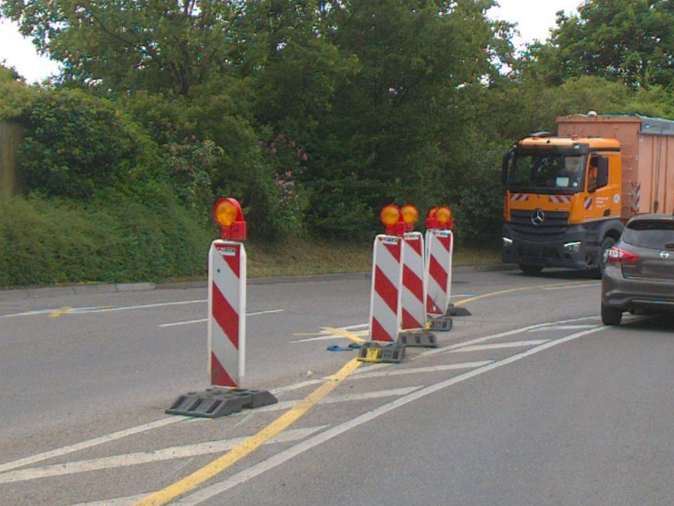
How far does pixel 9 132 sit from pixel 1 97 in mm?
913

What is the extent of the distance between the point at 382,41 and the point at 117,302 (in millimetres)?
13225

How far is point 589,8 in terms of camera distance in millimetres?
51456

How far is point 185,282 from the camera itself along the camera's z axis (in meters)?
22.3

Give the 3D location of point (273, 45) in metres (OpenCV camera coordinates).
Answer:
(-1.63, -5.11, 32.85)

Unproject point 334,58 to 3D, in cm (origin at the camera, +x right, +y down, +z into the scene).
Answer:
(-5, -394, 2686)

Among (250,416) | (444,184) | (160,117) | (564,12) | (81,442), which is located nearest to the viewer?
(81,442)

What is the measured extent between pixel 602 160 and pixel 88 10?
41.1 ft

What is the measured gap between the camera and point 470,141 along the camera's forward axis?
33799mm

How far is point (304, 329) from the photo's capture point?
14977 millimetres

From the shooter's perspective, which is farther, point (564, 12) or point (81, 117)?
point (564, 12)

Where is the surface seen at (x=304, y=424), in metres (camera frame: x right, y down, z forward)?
(-0.21, 1.08, 8.43)

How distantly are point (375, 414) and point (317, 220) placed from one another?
2118 cm

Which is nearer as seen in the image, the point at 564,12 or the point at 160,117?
the point at 160,117

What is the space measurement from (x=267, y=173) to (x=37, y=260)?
8.70m

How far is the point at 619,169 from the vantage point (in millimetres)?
30076

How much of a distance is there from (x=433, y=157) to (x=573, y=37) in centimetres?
1813

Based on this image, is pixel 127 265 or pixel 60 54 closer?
pixel 127 265

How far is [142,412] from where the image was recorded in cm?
895

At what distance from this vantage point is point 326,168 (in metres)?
30.1

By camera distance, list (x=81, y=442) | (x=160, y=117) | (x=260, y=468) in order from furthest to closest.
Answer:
(x=160, y=117) → (x=81, y=442) → (x=260, y=468)

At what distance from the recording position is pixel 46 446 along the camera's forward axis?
7776 millimetres

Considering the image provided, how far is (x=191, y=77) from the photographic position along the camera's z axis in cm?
2836
